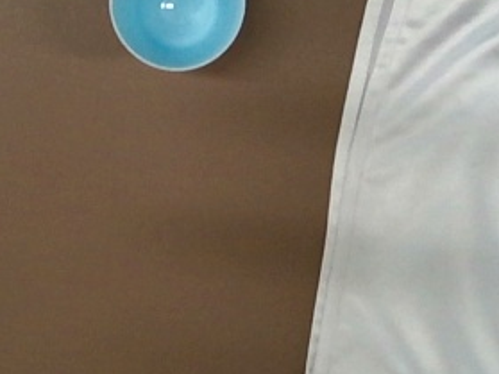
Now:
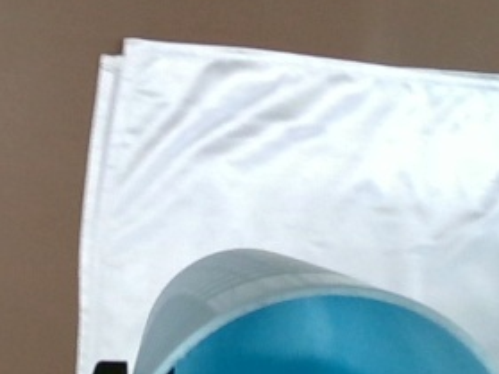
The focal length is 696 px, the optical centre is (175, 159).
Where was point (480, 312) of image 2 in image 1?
out of view
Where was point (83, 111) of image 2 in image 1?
out of view
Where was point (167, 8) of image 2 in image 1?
out of view
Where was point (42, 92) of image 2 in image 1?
out of view
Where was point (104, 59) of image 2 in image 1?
out of view
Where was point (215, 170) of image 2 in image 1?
out of view
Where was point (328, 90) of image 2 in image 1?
out of view
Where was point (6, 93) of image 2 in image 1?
out of view
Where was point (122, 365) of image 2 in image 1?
on the gripper
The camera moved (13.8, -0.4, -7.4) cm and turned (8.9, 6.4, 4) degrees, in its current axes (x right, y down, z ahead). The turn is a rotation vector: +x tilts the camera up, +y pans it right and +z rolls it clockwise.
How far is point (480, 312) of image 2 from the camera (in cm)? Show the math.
In image 1: out of view, so can't triangulate
Estimated depth ≈ 59.9 cm
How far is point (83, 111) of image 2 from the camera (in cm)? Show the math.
In image 1: out of view, so can't triangulate
Estimated depth ≈ 56.5 cm
